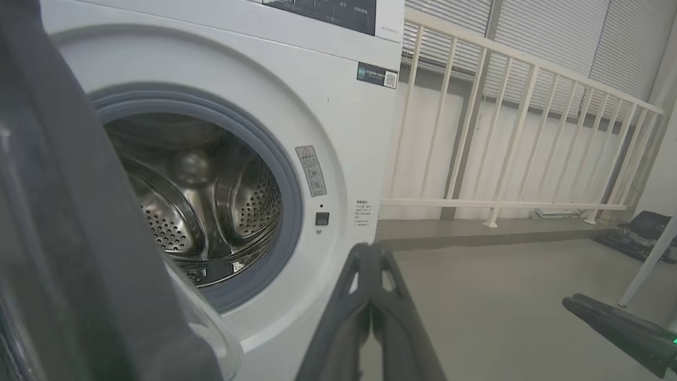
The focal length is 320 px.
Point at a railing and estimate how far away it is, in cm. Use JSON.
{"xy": [603, 169], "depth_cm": 192.4}
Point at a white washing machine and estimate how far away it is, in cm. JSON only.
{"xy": [234, 66], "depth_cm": 38.2}
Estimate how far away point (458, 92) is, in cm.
145.6
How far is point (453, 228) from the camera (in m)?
1.654
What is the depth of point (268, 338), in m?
0.511
